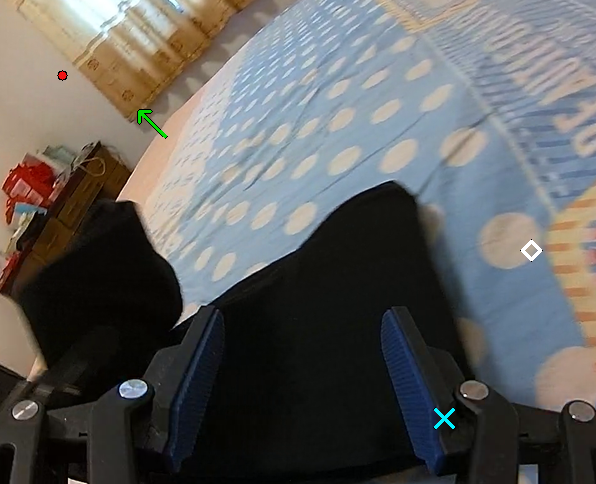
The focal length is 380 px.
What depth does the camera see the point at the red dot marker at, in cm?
Maybe 214.5 centimetres.
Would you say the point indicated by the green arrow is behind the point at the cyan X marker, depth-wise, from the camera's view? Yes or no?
yes
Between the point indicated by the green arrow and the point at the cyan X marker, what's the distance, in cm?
Just about 267.4 centimetres.
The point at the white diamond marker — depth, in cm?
15.4 centimetres from the camera.
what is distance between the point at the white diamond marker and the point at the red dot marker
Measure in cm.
Estimated: 290.6 centimetres.
